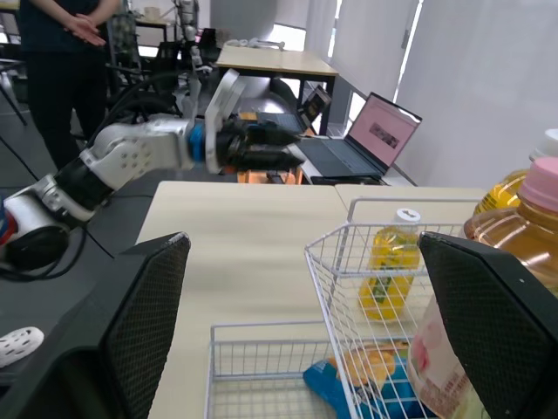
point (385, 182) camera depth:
44.6 in
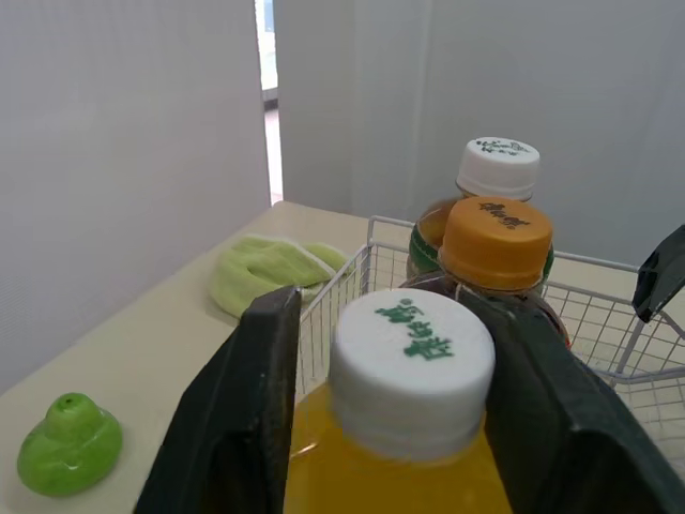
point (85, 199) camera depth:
21.9 in
